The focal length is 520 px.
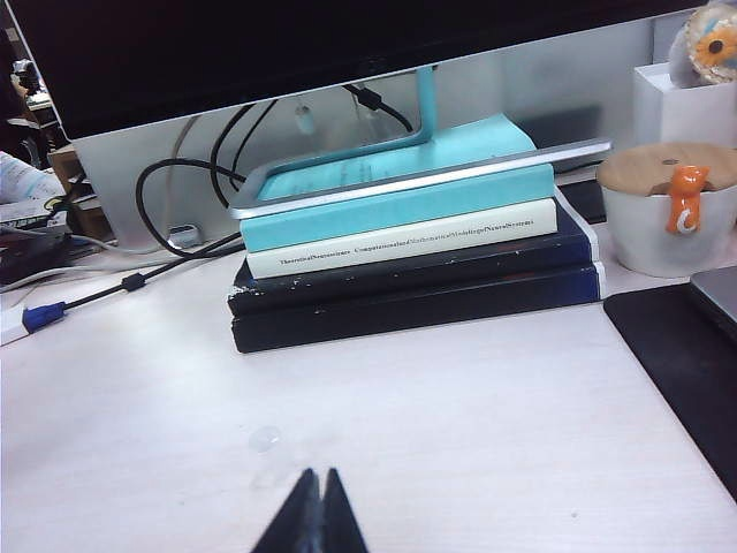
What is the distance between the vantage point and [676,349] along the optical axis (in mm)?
330

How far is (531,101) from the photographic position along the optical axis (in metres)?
0.59

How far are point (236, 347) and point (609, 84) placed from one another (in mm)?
484

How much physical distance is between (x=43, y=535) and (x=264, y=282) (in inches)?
8.55

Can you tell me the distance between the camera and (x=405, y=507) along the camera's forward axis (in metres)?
0.27

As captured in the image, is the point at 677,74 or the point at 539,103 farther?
the point at 539,103

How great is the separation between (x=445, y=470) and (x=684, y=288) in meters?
0.23

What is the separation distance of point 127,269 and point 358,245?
14.51 inches

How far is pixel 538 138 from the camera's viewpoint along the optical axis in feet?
2.00

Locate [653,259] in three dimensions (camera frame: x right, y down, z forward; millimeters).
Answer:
(212, -11, 402)

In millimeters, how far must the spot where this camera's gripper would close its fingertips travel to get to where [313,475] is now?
223

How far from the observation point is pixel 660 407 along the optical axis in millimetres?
297

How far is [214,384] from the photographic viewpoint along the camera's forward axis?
40.1cm

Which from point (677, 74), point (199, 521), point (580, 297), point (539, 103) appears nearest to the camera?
point (199, 521)

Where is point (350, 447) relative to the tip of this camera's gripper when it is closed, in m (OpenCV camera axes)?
(-0.006, 0.067, 0.220)

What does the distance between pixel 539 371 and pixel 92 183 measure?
1.863ft

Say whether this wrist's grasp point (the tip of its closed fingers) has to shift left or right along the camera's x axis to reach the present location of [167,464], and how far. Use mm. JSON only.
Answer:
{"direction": "left", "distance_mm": 123}

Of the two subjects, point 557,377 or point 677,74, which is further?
point 677,74

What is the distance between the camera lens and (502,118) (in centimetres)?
54.8

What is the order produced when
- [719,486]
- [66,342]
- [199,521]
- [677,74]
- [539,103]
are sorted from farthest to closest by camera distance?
[539,103], [66,342], [677,74], [199,521], [719,486]

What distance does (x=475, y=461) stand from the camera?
28.9 centimetres

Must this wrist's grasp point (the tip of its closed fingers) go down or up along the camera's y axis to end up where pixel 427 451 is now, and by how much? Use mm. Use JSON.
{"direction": "down", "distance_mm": 64}

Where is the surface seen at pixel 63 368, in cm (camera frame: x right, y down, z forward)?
(-27.6, 8.3, 46.7)

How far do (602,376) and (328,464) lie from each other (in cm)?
17.7

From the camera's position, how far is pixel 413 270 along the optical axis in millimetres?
402

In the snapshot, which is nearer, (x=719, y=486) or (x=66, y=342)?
(x=719, y=486)

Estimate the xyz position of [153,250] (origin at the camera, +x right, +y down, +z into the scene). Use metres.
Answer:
(-0.283, -0.031, 0.672)
